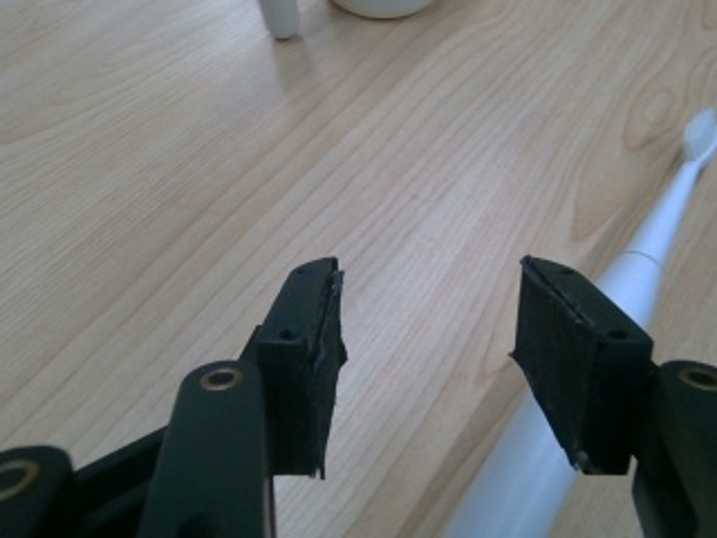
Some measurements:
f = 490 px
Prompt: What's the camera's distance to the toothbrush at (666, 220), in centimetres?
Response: Approximately 18.6 cm.

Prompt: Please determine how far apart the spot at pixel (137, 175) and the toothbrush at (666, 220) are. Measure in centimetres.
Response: Approximately 22.2 cm.

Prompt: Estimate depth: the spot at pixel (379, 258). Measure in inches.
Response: Approximately 7.7 in.

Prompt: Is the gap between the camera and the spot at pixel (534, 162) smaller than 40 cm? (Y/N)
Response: Y.

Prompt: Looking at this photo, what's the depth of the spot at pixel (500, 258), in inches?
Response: Approximately 7.6 in.

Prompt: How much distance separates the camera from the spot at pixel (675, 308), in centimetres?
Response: Approximately 18.2 cm.

